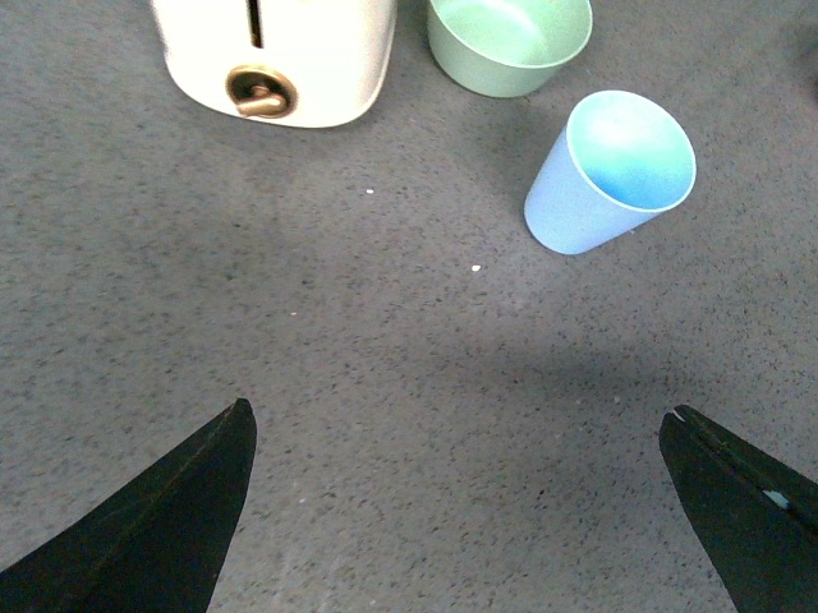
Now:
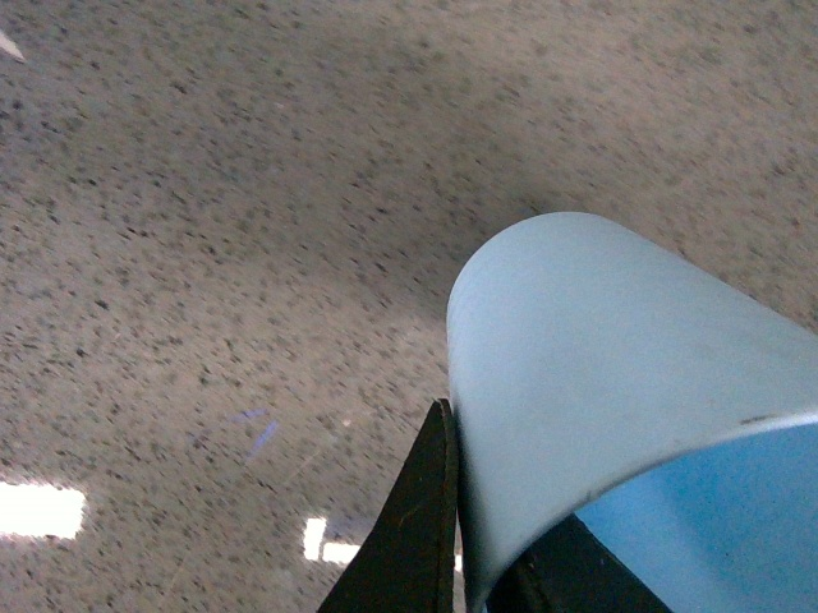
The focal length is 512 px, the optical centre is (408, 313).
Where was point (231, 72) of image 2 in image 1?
[495, 174]
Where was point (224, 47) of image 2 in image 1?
[491, 165]
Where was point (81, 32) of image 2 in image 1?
[432, 160]
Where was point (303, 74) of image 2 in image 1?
[526, 175]
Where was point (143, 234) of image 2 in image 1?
[466, 242]
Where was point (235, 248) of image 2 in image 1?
[508, 248]
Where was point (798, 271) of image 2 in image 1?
[768, 256]
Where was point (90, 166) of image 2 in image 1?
[439, 212]
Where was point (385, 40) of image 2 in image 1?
hidden
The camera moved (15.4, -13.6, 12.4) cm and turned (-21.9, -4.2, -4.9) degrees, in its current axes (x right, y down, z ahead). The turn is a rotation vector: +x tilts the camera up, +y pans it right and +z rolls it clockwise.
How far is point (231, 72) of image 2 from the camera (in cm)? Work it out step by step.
Same point in image 1: (495, 174)
Lens distortion: small
Without the rotation = (495, 174) rotated by (21.9, 4.2, 4.9) degrees = (581, -67)
Parallax in x = 581 − 231 = 350 px
Pixels from centre = 581 − 408 = 173 px
Depth = (focal length × move right − pixels from centre × move ahead) / parallax = (512 × 15.4 − 173 × 12.4) / 350 = (7884.8 − 2145.2) / 350 = 5739.6 / 350 = 16.4 cm
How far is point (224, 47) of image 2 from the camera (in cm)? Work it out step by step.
Same point in image 1: (491, 165)
Lens distortion: small
Without the rotation = (491, 165) rotated by (21.9, 4.2, 4.9) degrees = (578, -80)
Parallax in x = 578 − 224 = 354 px
Pixels from centre = 578 − 408 = 170 px
Depth = (focal length × move right − pixels from centre × move ahead) / parallax = (512 × 15.4 − 170 × 12.4) / 354 = (7884.8 − 2108) / 354 = 5776.8 / 354 = 16.3 cm
